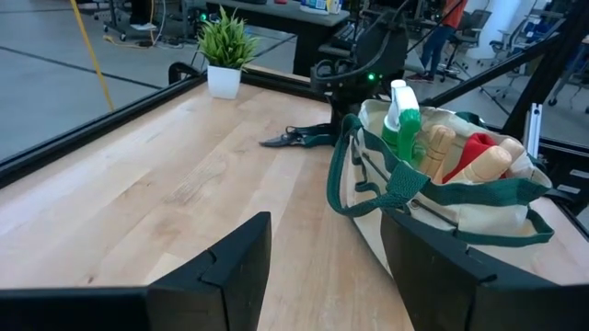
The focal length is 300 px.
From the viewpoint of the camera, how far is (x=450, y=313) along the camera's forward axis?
0.067 meters

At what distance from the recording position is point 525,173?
22.9 cm

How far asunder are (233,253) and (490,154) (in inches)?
8.53

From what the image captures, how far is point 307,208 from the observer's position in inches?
15.08

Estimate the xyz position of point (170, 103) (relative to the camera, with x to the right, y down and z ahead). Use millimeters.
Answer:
(-247, -128, 582)

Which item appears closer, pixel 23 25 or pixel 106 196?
pixel 106 196

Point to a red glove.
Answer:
(471,152)

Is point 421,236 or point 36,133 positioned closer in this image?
point 421,236

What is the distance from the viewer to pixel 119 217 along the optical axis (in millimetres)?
319

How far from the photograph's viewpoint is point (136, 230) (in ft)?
1.013

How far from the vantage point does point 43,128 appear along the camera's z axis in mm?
1997

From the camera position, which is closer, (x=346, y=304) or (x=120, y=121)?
(x=346, y=304)

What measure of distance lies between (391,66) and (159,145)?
1.154 ft

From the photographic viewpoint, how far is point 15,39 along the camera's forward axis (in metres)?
3.333

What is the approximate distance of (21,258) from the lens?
0.260 meters

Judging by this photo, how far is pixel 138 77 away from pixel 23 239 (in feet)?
10.602

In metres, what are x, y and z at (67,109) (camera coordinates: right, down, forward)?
(-1.750, -0.450, 2.253)

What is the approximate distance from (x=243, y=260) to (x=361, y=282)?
0.257m

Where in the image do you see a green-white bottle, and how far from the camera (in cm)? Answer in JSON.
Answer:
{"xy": [401, 110], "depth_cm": 22.7}
